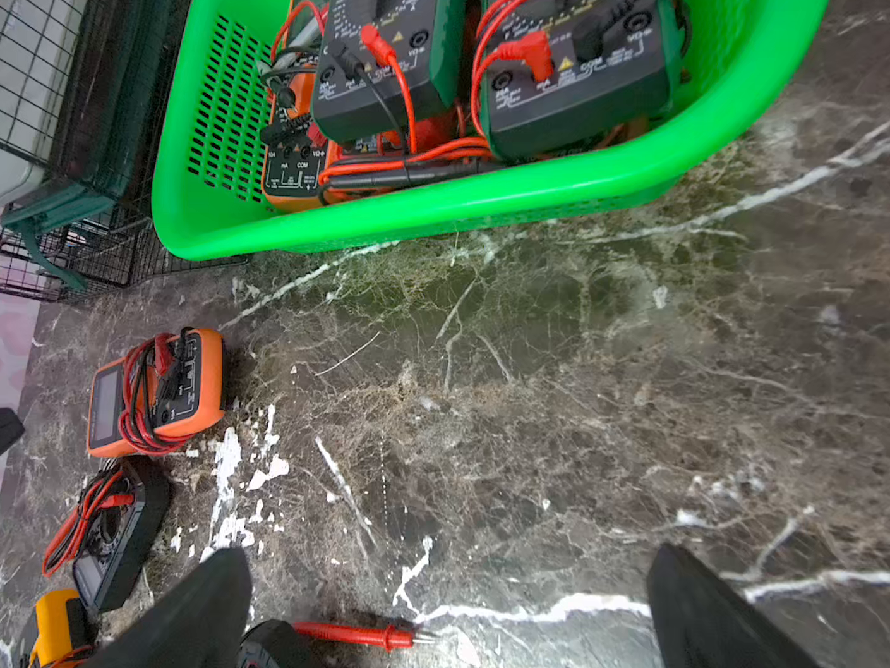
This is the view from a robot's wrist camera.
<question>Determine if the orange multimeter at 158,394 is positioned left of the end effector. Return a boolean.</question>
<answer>true</answer>
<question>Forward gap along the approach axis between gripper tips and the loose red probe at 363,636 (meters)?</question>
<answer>0.091 meters</answer>
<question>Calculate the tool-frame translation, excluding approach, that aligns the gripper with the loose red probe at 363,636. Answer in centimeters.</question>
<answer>left: 5.2 centimeters / down: 18.3 centimeters</answer>
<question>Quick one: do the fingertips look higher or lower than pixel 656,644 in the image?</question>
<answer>higher</answer>
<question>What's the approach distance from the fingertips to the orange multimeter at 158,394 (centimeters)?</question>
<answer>21.8 centimeters</answer>
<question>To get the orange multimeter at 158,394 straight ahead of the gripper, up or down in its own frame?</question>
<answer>down</answer>
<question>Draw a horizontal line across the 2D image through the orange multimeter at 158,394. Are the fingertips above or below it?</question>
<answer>below</answer>
